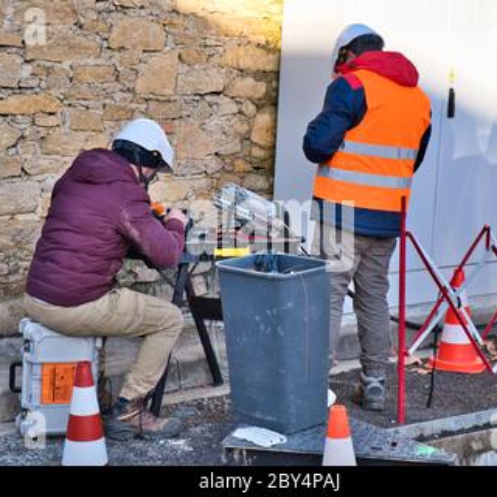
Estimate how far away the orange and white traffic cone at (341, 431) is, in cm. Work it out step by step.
Edge pixels: (339, 403), (339, 466)
True size ≈ 25.0 cm
Size in the image = 466 - 403 = 63 px
Focal length ≈ 1260 px
Distance = focal length * true size / size in the image = 1260 * 25.0 / 63 = 500.0 cm
